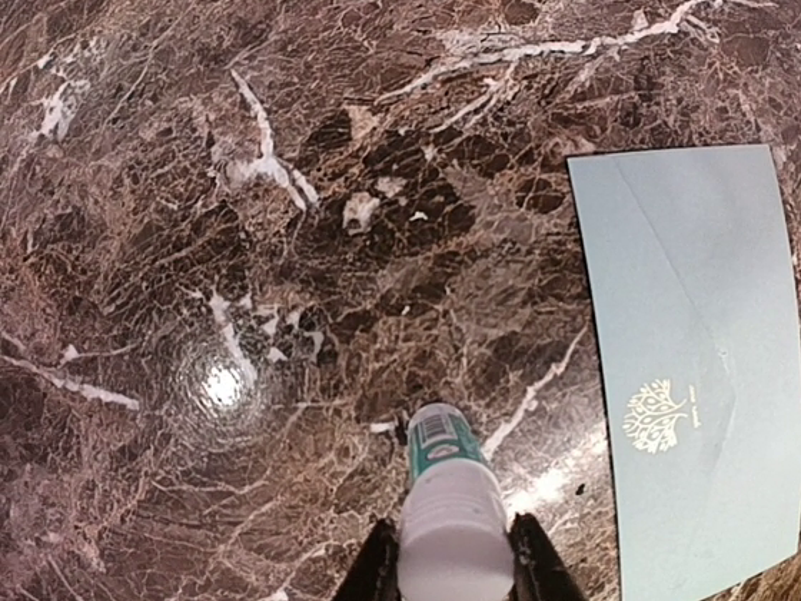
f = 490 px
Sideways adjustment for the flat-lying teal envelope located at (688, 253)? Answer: For the flat-lying teal envelope: 10.0 centimetres right.
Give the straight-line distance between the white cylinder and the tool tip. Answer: The gap is 1.3 centimetres.
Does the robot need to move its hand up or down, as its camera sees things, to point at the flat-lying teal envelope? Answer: Should be up.
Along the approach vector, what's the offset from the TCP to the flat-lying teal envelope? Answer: Close to 11.6 centimetres.
